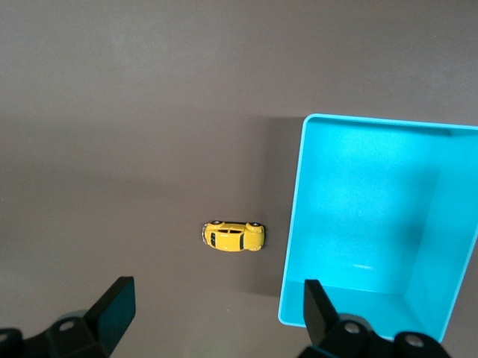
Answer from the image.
Quick one: fingertip distance to the yellow beetle car located at (222, 235)?
(A) 166 mm (B) 331 mm
B

